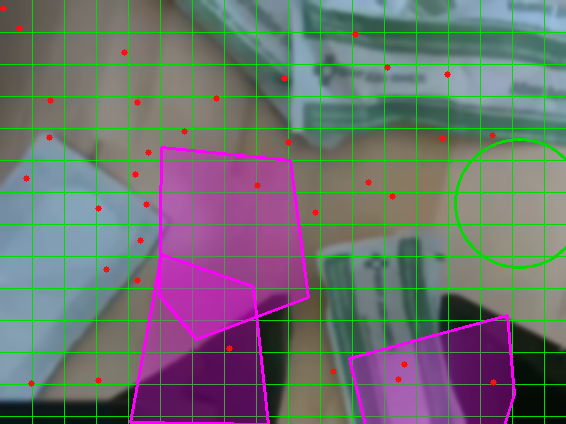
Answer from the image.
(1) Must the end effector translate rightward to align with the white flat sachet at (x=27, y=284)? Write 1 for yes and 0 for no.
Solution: 0
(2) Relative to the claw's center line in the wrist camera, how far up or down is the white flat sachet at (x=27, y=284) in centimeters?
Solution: Up 1.4 centimetres
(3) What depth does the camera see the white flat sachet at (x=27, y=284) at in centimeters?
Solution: 9.6 centimetres
